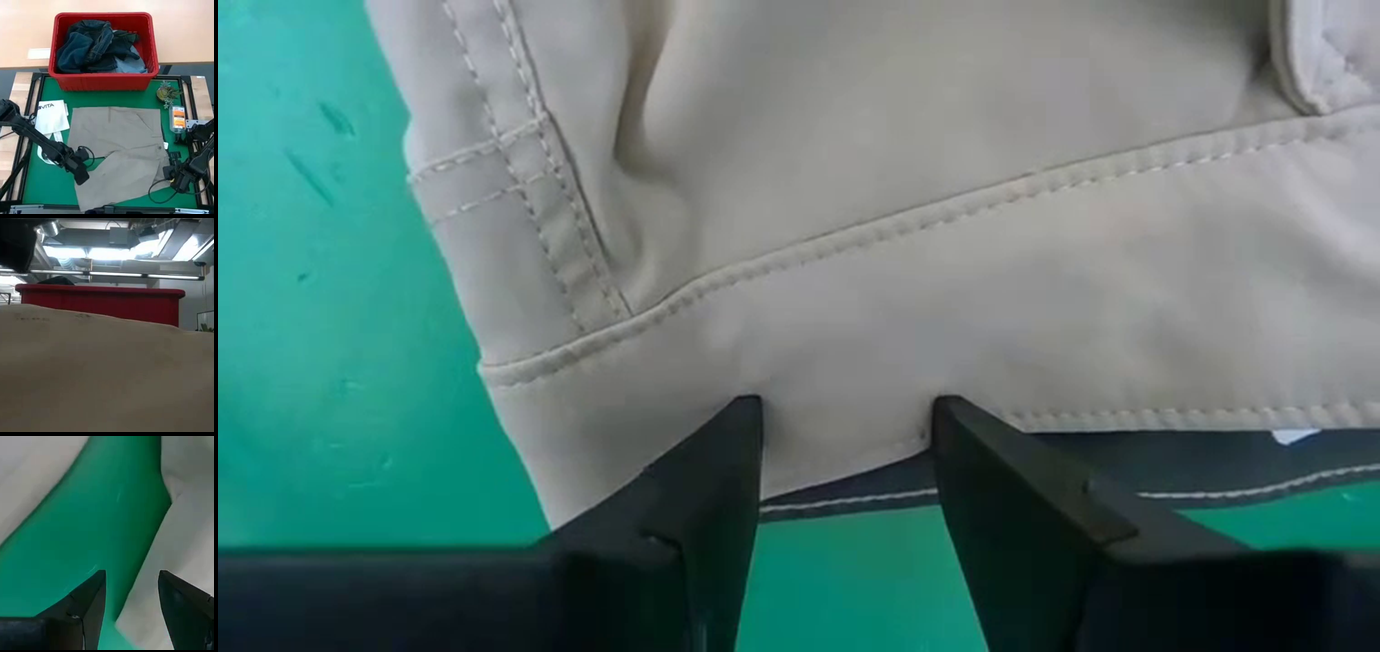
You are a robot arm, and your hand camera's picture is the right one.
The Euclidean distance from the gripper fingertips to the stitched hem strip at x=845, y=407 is 4 millimeters.
